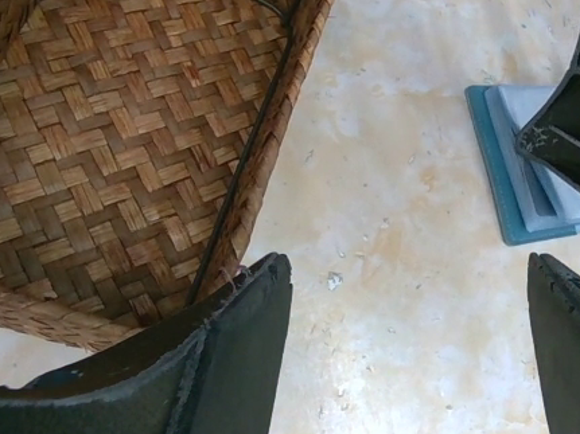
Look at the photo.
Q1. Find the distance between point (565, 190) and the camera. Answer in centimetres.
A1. Point (565, 190) sits about 33.1 cm away.

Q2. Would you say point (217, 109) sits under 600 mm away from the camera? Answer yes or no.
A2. Yes.

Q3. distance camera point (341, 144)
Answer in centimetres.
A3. I'd estimate 31.1 cm.

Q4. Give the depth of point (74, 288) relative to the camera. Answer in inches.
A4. Close to 10.0 in.

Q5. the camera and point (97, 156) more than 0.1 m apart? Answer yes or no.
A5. Yes.

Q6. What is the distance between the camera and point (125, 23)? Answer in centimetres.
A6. About 28.8 cm.

